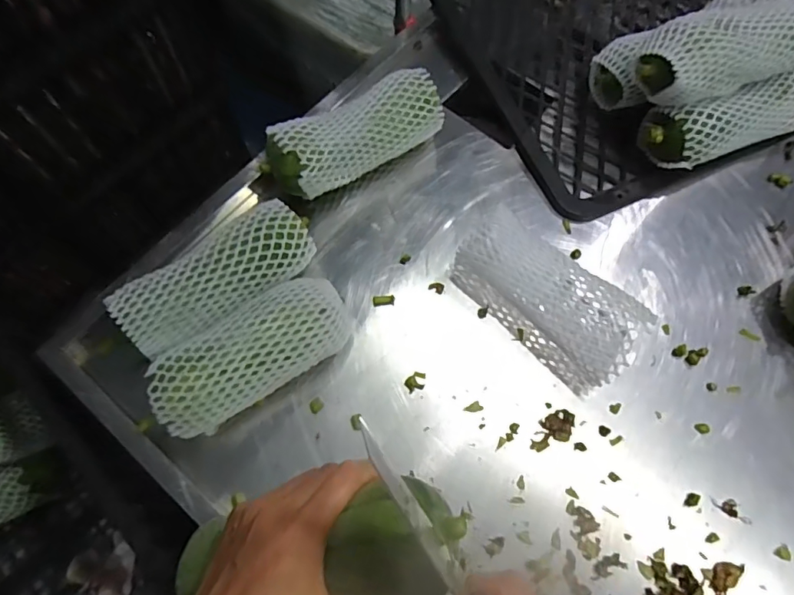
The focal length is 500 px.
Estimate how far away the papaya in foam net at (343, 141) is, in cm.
54.5
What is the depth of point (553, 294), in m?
0.464
